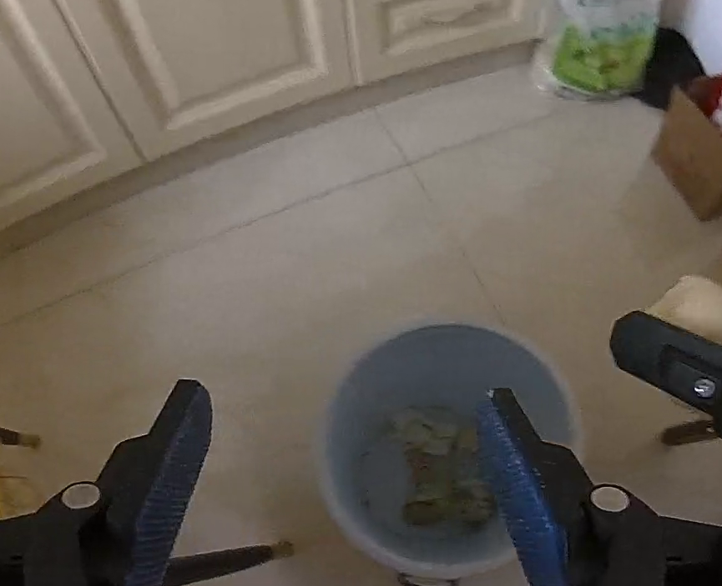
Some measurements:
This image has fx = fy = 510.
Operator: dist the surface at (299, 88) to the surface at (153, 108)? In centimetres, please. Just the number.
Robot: 25.0
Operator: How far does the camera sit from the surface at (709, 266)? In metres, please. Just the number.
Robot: 0.786
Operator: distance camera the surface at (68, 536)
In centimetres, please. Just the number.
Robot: 6.4
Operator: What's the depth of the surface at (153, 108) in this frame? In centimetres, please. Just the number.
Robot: 74.7
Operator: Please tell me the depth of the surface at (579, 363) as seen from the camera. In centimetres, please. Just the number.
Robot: 73.2
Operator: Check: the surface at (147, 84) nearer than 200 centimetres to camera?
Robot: Yes
